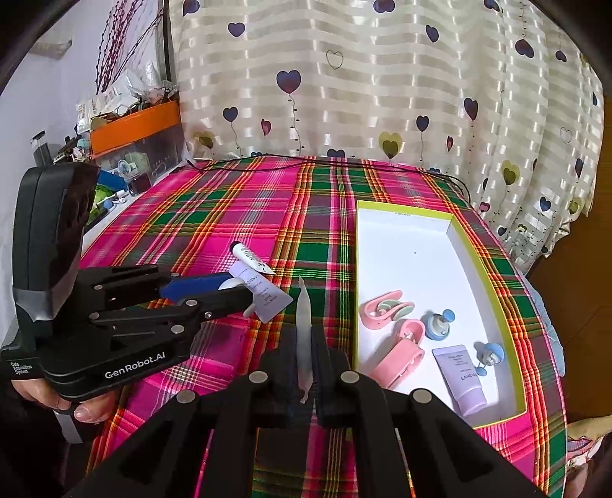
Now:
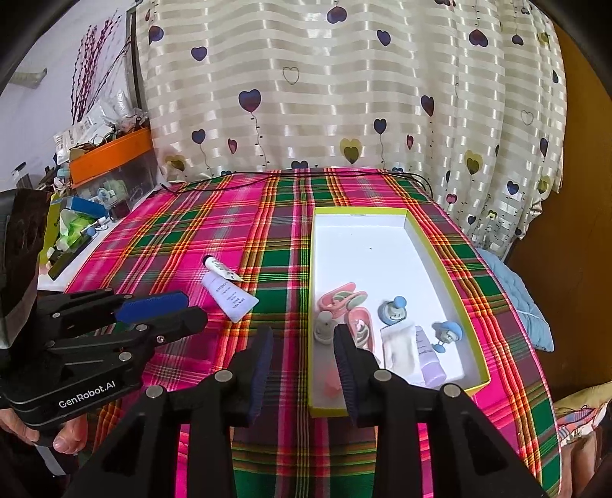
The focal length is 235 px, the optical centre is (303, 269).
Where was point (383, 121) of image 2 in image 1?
[426, 118]
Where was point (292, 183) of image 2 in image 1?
[328, 171]
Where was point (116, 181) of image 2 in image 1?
[139, 153]
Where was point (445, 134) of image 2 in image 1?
[486, 141]
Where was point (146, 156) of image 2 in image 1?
[172, 130]
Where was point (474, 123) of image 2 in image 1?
[515, 133]
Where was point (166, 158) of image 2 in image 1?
[194, 133]
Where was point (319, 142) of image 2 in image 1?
[358, 132]
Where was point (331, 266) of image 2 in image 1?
[374, 268]
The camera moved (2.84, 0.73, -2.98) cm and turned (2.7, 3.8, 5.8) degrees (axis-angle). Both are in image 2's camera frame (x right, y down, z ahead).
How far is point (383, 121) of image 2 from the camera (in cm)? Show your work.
Same point in image 1: (426, 118)
Lens distortion: too large to triangulate
Depth ≈ 51.8 cm
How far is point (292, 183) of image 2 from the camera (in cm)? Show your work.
Same point in image 1: (328, 171)
Lens distortion: too large to triangulate
Depth ≈ 52.3 cm
